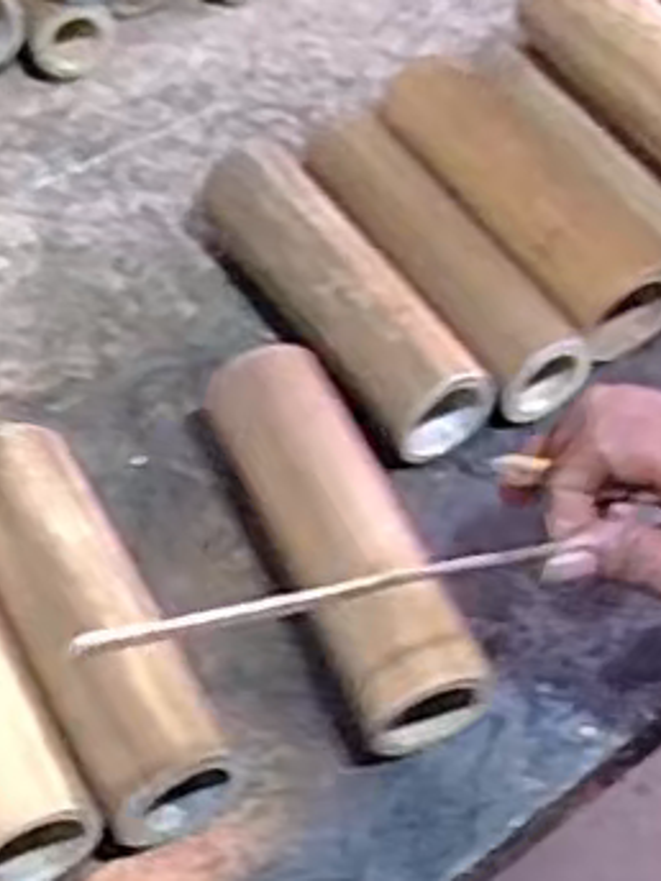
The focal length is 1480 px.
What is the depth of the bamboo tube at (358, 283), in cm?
69.9
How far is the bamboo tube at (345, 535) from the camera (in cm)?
62.3
